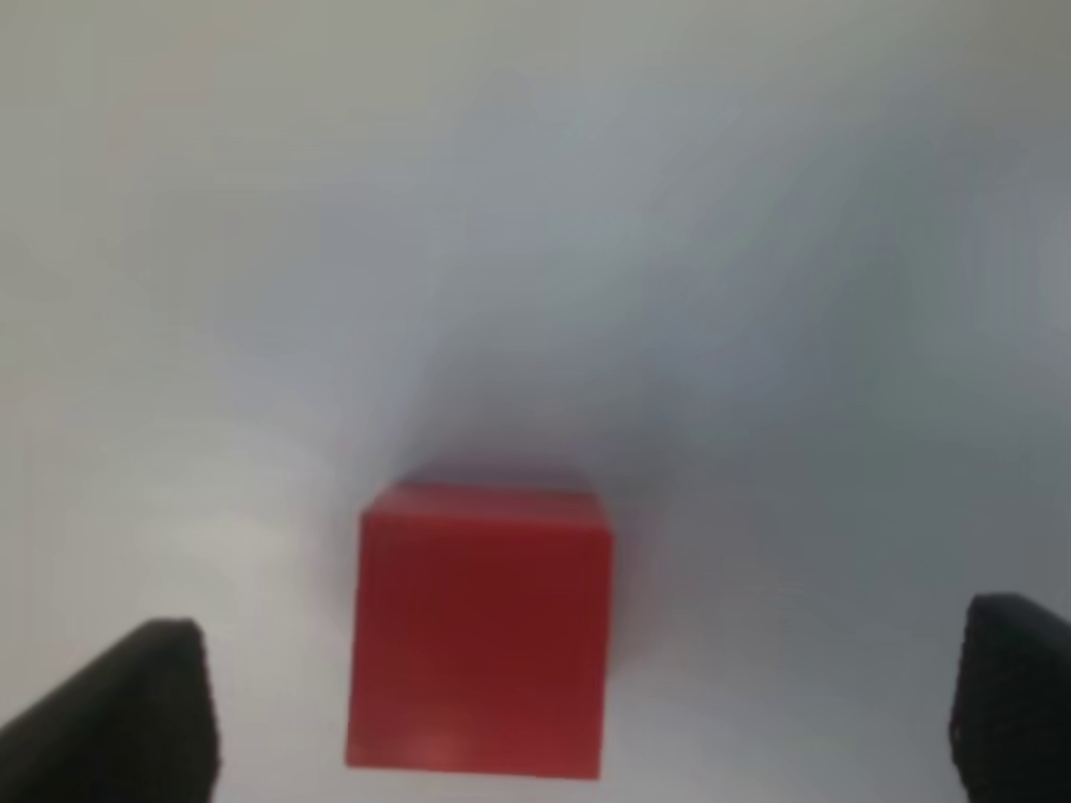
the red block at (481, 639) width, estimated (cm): 3.8
